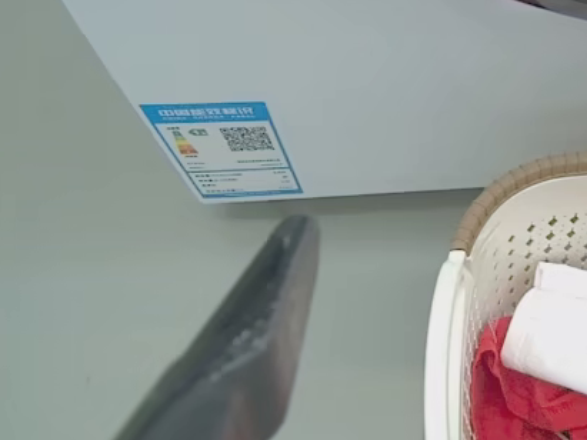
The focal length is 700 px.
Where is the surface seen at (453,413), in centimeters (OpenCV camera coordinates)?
(7.6, 9.3, 32.5)

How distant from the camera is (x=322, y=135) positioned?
444 millimetres

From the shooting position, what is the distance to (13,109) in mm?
629

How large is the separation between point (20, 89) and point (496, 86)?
42.4cm

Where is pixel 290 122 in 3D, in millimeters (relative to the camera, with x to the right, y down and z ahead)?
(0, -59, 432)

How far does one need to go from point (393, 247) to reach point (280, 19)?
0.220 metres

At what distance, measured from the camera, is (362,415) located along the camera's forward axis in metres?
0.465

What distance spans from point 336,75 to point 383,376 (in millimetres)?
210

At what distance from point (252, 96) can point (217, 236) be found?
159 mm

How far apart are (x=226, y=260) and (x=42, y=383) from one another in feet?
0.473

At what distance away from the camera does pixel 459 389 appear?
33.4cm

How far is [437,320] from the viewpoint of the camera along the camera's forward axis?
327 millimetres

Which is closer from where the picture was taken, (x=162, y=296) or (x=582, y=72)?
(x=582, y=72)

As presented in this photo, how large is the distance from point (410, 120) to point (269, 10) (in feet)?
0.385

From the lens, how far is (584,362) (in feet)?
1.156

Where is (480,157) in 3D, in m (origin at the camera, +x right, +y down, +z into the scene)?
(0.126, -0.042, 0.457)

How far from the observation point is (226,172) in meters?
0.491

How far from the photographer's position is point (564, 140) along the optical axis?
431mm

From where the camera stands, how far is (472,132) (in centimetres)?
43.0
